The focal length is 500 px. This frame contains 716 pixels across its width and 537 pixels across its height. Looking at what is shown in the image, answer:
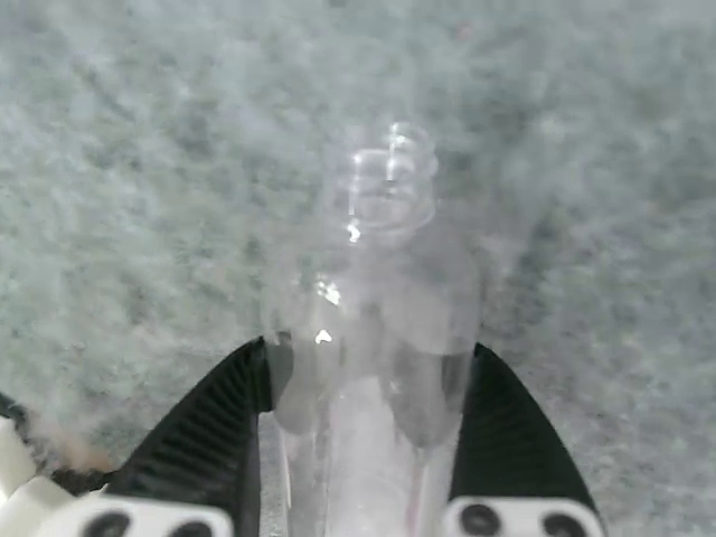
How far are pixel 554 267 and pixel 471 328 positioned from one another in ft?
0.075

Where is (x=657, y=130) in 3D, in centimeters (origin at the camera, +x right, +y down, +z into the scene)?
(5.4, -2.6, 9.5)

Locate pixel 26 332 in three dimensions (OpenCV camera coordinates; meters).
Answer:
(-0.107, 0.020, 0.159)

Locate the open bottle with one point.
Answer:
(380, 280)

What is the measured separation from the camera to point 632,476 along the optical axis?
14.1cm

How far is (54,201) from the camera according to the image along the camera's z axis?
13.1 cm

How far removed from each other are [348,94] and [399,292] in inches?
1.71

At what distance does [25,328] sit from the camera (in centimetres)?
15.8

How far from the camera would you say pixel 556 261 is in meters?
0.112

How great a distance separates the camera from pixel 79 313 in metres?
0.150

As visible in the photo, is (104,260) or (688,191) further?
(104,260)

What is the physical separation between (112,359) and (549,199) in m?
0.135

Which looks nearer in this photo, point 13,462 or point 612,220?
point 612,220

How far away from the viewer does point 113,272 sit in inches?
5.48

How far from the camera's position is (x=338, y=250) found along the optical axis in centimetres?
11.2

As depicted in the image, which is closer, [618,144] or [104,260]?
[618,144]

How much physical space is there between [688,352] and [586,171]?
0.052 meters

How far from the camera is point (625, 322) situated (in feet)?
0.382
